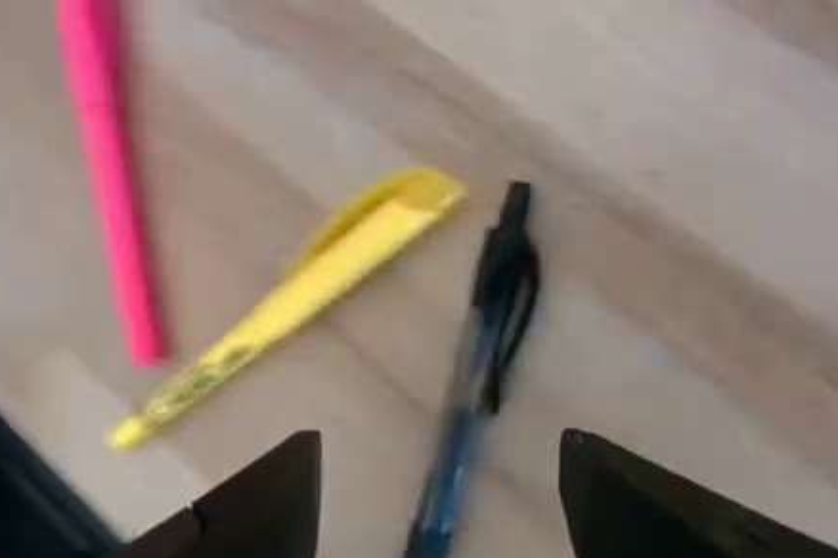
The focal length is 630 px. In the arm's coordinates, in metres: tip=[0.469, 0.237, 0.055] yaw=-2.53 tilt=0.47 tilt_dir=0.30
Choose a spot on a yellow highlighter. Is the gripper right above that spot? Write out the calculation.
Yellow highlighter: at (291, 306)
Where the gripper would land: (504, 391)
Error right in the picture: about -0.053 m
Error up in the picture: about 0.017 m
Picture right, in the arm's axes = (cos(yaw), sin(yaw)) = (cos(-2.53), sin(-2.53)) = (-0.819, -0.574)
Picture up, in the arm's axes = (-sin(yaw), cos(yaw)) = (0.574, -0.819)
Move = error right * picture right + error up * picture up = -0.053 * (-0.819, -0.574) + 0.017 * (0.574, -0.819) = (0.053, 0.016) m
Target = tip + move = (0.469, 0.237) + (0.053, 0.016) = (0.522, 0.253) m
Distance to move = sqrt(0.053^2 + 0.016^2) = 0.055 m
Lined up (within 0.02 m)? 0.055 >= 0.02, so no
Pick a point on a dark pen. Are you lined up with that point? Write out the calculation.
Dark pen: at (469, 411)
Where the gripper would land: (504, 391)
Error right in the picture: about -0.008 m
Error up in the picture: about -0.006 m
Picture right, in the arm's axes = (cos(yaw), sin(yaw)) = (cos(-2.53), sin(-2.53)) = (-0.819, -0.574)
Picture up, in the arm's axes = (-sin(yaw), cos(yaw)) = (0.574, -0.819)
Move = error right * picture right + error up * picture up = -0.008 * (-0.819, -0.574) + (-0.006) * (0.574, -0.819) = (0.003, 0.010) m
Target = tip + move = (0.469, 0.237) + (0.003, 0.010) = (0.472, 0.247) m
Distance to move = sqrt(0.003^2 + 0.010^2) = 0.010 m
Lined up (within 0.02 m)? 0.010 < 0.02, so yes
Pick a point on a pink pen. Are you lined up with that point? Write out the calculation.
Pink pen: at (110, 172)
Where the gripper would land: (504, 391)
Error right in the picture: about -0.111 m
Error up in the picture: about 0.050 m
Picture right, in the arm's axes = (cos(yaw), sin(yaw)) = (cos(-2.53), sin(-2.53)) = (-0.819, -0.574)
Picture up, in the arm's axes = (-sin(yaw), cos(yaw)) = (0.574, -0.819)
Move = error right * picture right + error up * picture up = -0.111 * (-0.819, -0.574) + 0.050 * (0.574, -0.819) = (0.120, 0.023) m
Target = tip + move = (0.469, 0.237) + (0.120, 0.023) = (0.589, 0.260) m
Distance to move = sqrt(0.120^2 + 0.023^2) = 0.122 m
Lined up (within 0.02 m)? 0.122 >= 0.02, so no
